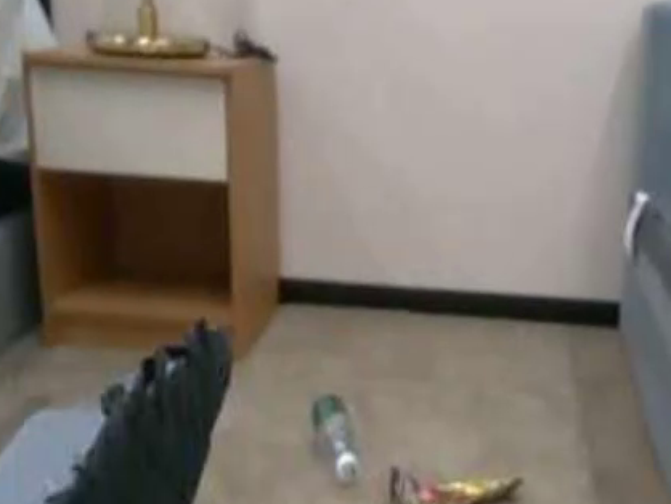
### How far into the scene is the spot at (371, 244), counting from the camera, in feet?
6.2 feet

### How far into the scene is the spot at (260, 339), counting from the camera, in feet?
5.7 feet

### How far into the scene is the spot at (406, 116), counting from the camera, in feet?
6.0 feet

### How far into the scene is the spot at (66, 196), counting from the camera, in feet?
5.8 feet

